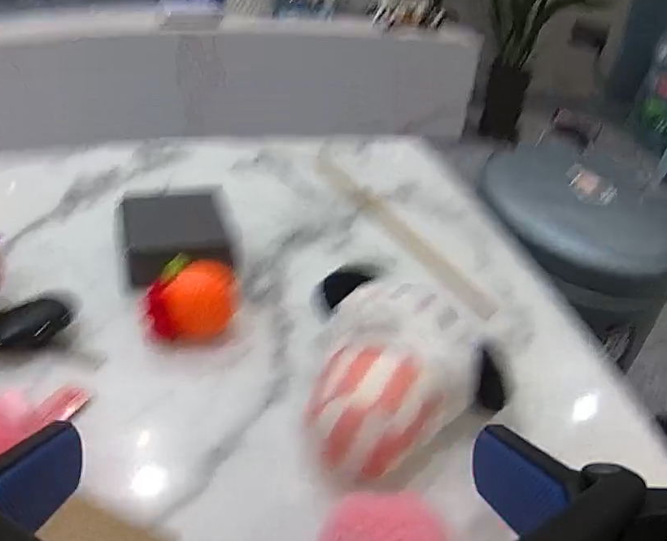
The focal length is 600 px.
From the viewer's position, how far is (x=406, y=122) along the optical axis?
5.356ft

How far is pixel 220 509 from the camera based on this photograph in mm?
267

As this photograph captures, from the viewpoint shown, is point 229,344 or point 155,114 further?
point 155,114

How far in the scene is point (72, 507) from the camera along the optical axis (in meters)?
0.205

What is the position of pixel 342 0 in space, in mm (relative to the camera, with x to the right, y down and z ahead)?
(34, -724, 1527)

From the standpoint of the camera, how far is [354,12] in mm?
1549

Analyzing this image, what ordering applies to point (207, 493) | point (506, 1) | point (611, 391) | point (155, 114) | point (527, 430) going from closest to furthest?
point (207, 493) < point (527, 430) < point (611, 391) < point (155, 114) < point (506, 1)

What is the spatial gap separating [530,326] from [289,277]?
6.79 inches

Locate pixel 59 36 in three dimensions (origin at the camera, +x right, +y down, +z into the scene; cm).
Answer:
(-61.3, -54.0, 121.9)

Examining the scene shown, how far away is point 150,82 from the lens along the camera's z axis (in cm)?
135.7

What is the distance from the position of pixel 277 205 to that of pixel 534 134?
5.134ft

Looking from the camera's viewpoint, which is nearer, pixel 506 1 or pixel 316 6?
pixel 316 6

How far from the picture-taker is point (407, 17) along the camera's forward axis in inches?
59.71

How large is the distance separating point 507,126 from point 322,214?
1.419 metres

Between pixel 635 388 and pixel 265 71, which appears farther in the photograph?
pixel 265 71

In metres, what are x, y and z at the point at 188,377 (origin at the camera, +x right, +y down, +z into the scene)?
(-0.081, 0.060, 0.332)

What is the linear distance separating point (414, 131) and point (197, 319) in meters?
1.414

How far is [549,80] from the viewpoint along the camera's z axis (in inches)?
79.54

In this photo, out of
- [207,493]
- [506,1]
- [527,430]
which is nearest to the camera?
[207,493]

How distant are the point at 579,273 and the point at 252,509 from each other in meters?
0.388

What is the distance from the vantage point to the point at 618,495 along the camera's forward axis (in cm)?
8.0

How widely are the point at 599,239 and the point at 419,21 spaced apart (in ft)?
3.844

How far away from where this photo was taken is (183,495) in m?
0.270
